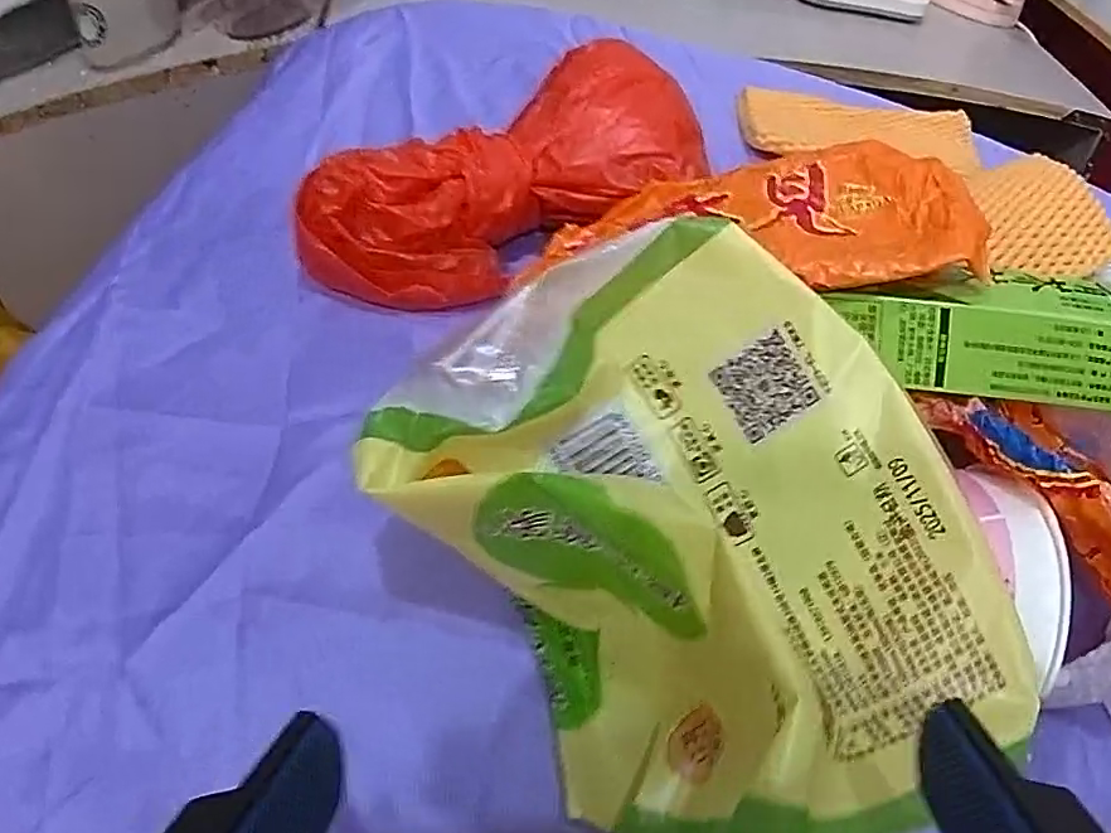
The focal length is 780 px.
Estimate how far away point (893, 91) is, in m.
0.530
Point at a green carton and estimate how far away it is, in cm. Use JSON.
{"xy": [1073, 342], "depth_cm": 19.3}
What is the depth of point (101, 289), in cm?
26.2
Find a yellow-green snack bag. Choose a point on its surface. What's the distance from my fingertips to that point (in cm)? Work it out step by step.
Where the fingertips would meet: pixel (624, 694), depth ≈ 13.1 cm
Yellow-green snack bag: pixel (709, 580), depth ≈ 14.0 cm
Forward = object depth − fingertip depth = 14.0 − 13.1 = 0.9 cm
Right of the fingertips ≈ 1.5 cm
Down from the fingertips ≈ -1.9 cm
Total distance = √(forward² + right² + down²) = √(0.9² + 1.5² + (-1.9)²) = 2.6 cm
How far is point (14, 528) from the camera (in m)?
0.204
